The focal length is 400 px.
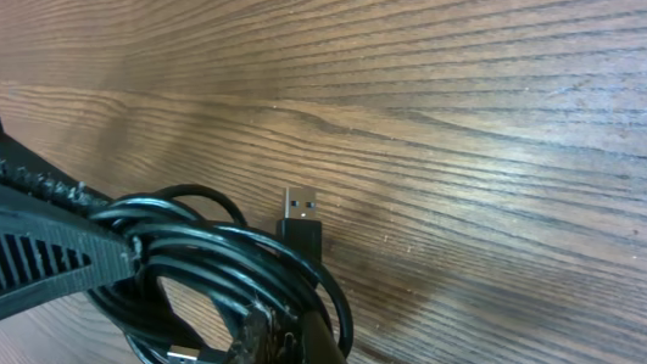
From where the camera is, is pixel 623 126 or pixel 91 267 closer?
pixel 91 267

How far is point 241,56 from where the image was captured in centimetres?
26.0

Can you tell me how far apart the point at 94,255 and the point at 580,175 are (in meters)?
0.186

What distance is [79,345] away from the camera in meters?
0.341

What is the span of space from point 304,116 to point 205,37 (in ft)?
0.358

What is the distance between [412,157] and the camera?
0.198 metres

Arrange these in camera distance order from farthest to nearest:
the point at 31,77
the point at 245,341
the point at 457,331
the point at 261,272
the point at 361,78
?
the point at 31,77 → the point at 361,78 → the point at 457,331 → the point at 261,272 → the point at 245,341

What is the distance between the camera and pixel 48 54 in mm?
402

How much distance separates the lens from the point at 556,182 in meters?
0.168

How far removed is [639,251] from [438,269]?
0.244 ft

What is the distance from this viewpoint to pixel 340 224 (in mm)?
216

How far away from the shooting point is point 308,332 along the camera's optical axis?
78 mm

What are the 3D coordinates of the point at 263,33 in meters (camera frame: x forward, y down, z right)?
(0.251, -0.095, -0.038)

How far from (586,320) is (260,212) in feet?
0.554

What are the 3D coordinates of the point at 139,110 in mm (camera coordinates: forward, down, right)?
(313, -59, -150)

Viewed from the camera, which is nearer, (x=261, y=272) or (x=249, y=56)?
(x=261, y=272)

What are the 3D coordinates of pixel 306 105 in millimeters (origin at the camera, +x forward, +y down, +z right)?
(231, -45, -10)

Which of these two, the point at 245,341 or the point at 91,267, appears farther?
the point at 91,267

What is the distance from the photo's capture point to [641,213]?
154mm

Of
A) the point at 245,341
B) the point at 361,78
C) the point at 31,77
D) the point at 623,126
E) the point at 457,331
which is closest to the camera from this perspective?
the point at 245,341

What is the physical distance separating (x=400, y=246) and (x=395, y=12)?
0.394 feet

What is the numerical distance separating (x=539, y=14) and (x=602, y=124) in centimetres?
5.4

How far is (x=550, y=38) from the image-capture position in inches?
6.77
